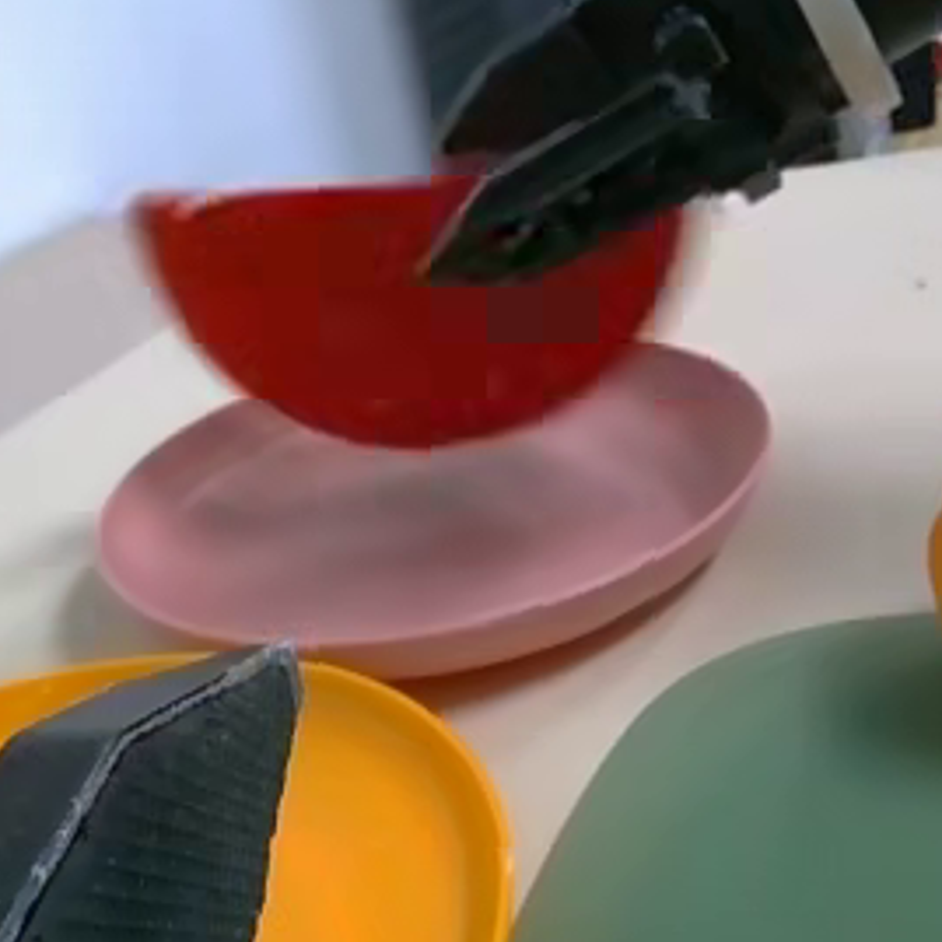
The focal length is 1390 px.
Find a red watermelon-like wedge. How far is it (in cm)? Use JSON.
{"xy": [309, 330], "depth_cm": 36.2}
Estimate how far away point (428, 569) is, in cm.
40.3
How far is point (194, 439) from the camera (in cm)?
46.0
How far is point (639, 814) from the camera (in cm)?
30.3
